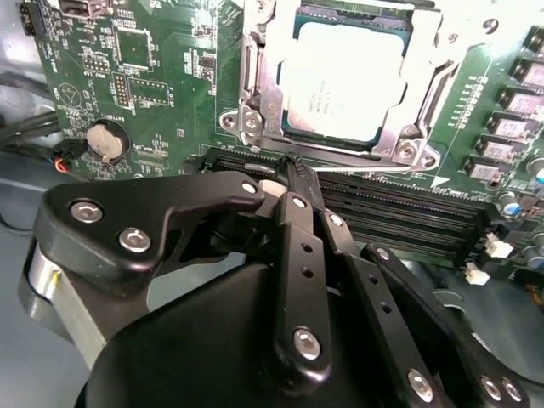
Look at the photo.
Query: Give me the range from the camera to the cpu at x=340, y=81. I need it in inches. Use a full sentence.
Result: Along the camera's viewing axis, the cpu at x=340, y=81 is 5.3 inches out.
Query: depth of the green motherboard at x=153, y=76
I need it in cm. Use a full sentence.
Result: The z-distance from the camera to the green motherboard at x=153, y=76 is 15.7 centimetres.
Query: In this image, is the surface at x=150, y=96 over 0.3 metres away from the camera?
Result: No.
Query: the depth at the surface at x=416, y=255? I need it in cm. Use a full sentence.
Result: The camera is separated from the surface at x=416, y=255 by 18.7 centimetres.
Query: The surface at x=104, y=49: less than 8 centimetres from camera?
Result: No.
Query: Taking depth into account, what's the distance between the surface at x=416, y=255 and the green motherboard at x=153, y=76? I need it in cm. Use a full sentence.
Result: The green motherboard at x=153, y=76 lies at a distance from the surface at x=416, y=255 of about 16.6 centimetres.
